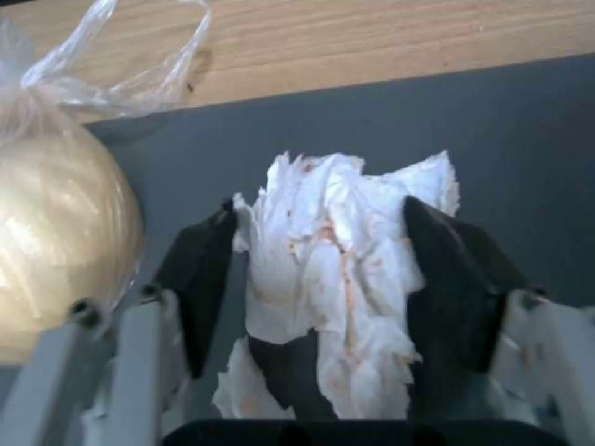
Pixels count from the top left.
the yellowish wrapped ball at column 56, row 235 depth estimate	0.11m.
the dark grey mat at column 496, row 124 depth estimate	0.13m.
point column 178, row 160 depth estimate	0.15m.
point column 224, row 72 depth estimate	0.18m.
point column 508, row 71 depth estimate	0.14m.
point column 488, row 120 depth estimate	0.13m.
